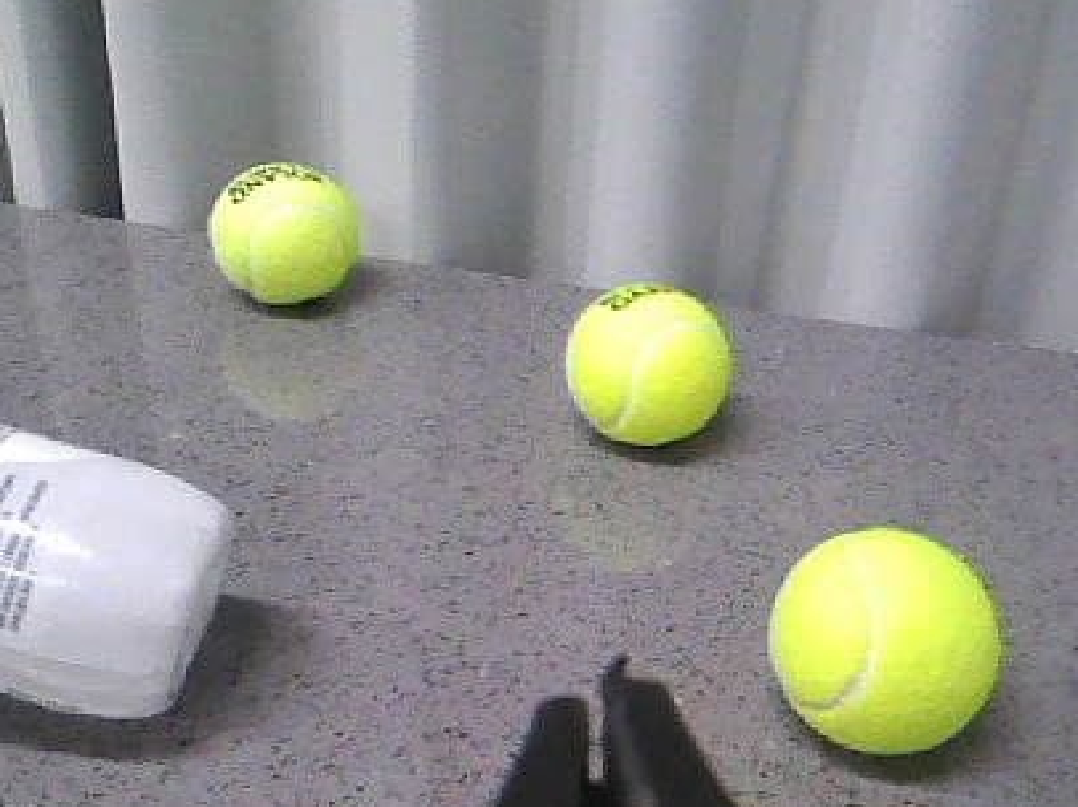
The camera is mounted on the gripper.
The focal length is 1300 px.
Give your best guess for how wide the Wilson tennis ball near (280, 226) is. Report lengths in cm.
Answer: 6.8cm.
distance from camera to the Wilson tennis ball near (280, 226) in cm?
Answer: 59.8cm.
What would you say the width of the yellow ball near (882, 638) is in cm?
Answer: 6.6cm.
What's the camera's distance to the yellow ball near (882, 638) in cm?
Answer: 36.8cm.
